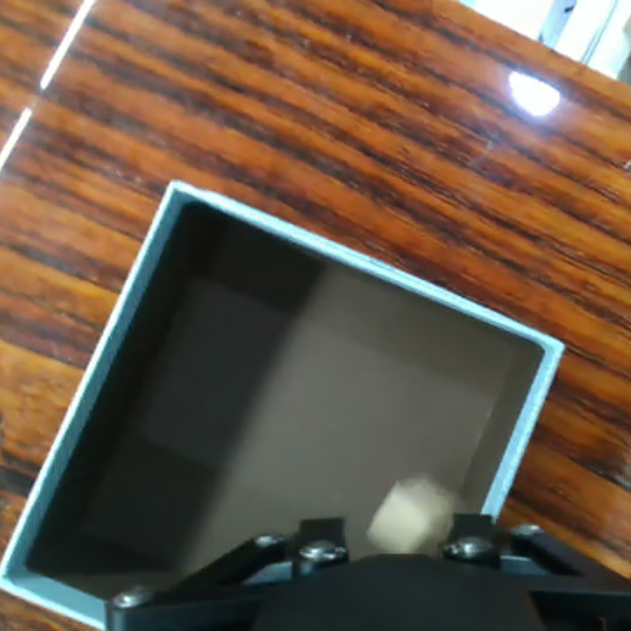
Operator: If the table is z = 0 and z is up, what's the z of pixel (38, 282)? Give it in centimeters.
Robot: 0.0
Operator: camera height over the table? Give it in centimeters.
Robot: 34.2
